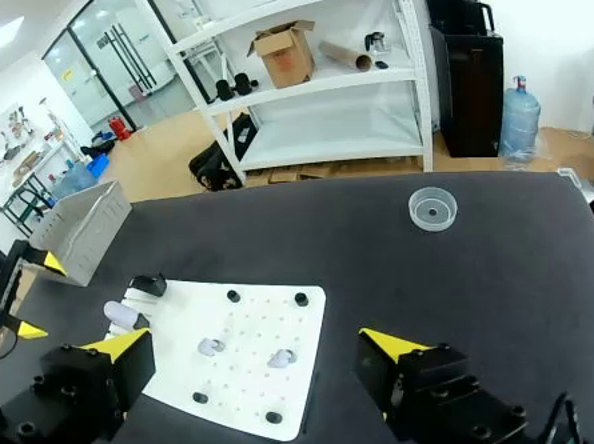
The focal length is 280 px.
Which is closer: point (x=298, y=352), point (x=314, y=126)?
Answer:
Point (x=298, y=352)
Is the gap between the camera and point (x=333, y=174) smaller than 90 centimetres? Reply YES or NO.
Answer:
NO
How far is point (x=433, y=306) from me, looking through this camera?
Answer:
~24.3 centimetres
